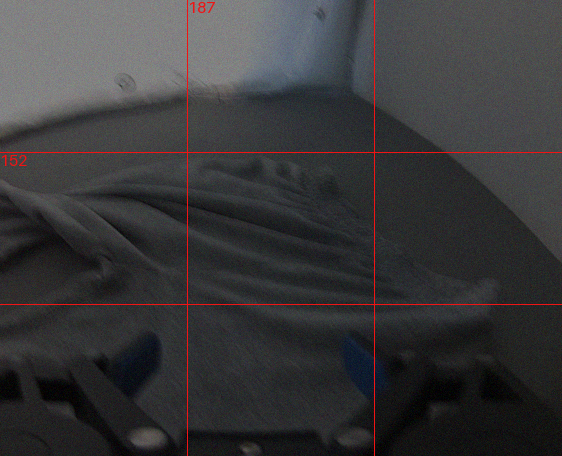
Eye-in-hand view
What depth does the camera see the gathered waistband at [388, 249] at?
38.5 cm
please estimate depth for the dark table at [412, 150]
60.9 cm
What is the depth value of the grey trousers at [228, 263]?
33.2 cm
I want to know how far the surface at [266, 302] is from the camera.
30.9 cm
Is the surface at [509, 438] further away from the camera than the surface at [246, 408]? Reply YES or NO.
NO
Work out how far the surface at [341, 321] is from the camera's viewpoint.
29.3 cm
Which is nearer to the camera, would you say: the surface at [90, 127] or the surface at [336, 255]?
the surface at [336, 255]
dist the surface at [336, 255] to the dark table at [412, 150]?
35.6 cm
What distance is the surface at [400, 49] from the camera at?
64.9 cm
